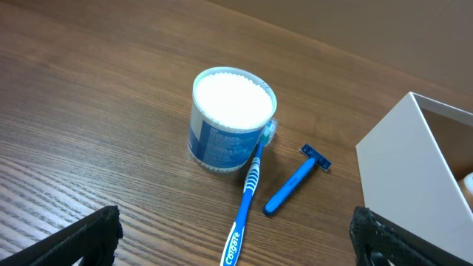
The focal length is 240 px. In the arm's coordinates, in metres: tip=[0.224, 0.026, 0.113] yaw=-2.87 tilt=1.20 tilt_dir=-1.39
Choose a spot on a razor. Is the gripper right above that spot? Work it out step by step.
Razor: at (296, 178)
Spot straight below the gripper: below the image
Error right in the image: about 0.099 m
Error up in the image: about 0.106 m
Image right, in the arm's axes = (cos(yaw), sin(yaw)) = (cos(-2.87), sin(-2.87)) = (-0.963, -0.268)
Image up, in the arm's axes = (-sin(yaw), cos(yaw)) = (0.268, -0.963)
Move = error right * image right + error up * image up = 0.099 * (-0.963, -0.268) + 0.106 * (0.268, -0.963) = (-0.067, -0.129) m
Target = tip + move = (0.224, 0.026) + (-0.067, -0.129) = (0.157, -0.103) m
Length of the move = sqrt((-0.067)^2 + (-0.129)^2) = 0.145 m
Lined up (within 0.02 m)? 0.145 >= 0.02, so no
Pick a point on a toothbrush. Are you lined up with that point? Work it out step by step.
Toothbrush: at (247, 203)
Spot straight below the gripper: below the image
Error right in the image: about 0.042 m
Error up in the image: about 0.070 m
Image right, in the arm's axes = (cos(yaw), sin(yaw)) = (cos(-2.87), sin(-2.87)) = (-0.963, -0.268)
Image up, in the arm's axes = (-sin(yaw), cos(yaw)) = (0.268, -0.963)
Move = error right * image right + error up * image up = 0.042 * (-0.963, -0.268) + 0.070 * (0.268, -0.963) = (-0.022, -0.079) m
Target = tip + move = (0.224, 0.026) + (-0.022, -0.079) = (0.202, -0.053) m
Length of the move = sqrt((-0.022)^2 + (-0.079)^2) = 0.082 m
Lined up (within 0.02 m)? 0.082 >= 0.02, so no
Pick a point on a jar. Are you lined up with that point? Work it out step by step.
Jar: at (230, 117)
Spot straight below the gripper: below the image
Error right in the image: about 0.007 m
Error up in the image: about 0.116 m
Image right, in the arm's axes = (cos(yaw), sin(yaw)) = (cos(-2.87), sin(-2.87)) = (-0.963, -0.268)
Image up, in the arm's axes = (-sin(yaw), cos(yaw)) = (0.268, -0.963)
Move = error right * image right + error up * image up = 0.007 * (-0.963, -0.268) + 0.116 * (0.268, -0.963) = (0.024, -0.114) m
Target = tip + move = (0.224, 0.026) + (0.024, -0.114) = (0.248, -0.088) m
Length of the move = sqrt(0.024^2 + (-0.114)^2) = 0.116 m
Lined up (within 0.02 m)? 0.116 >= 0.02, so no
